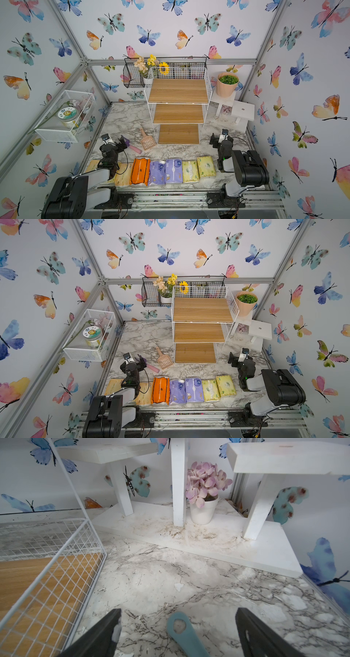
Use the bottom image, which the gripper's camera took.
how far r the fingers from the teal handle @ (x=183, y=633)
7.7 centimetres
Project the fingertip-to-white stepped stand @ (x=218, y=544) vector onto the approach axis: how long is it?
16.8 centimetres
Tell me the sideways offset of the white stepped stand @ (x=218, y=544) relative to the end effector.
right: 8.6 centimetres
